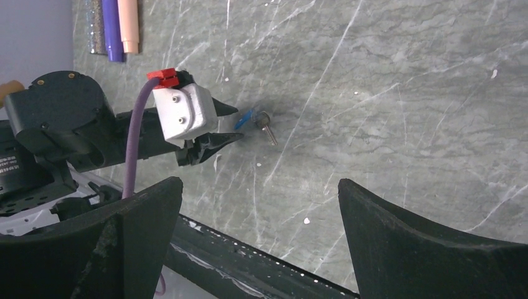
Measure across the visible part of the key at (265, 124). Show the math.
Physical size ≈ 4.7 cm
Endpoints: (256, 112), (275, 137)
Apparent size = √((275 − 256)² + (137 − 112)²) = 31 px
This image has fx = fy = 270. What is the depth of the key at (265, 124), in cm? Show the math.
Depth = focal length × physical size ÷ apparent size = 270 × 4.7 ÷ 31 = 40.9 cm
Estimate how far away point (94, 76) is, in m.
0.63
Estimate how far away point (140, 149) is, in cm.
29.6
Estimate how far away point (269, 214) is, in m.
0.41
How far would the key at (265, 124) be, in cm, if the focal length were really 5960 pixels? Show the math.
Depth = focal length × physical size ÷ apparent size = 5960 × 4.7 ÷ 31 = 903.6 cm
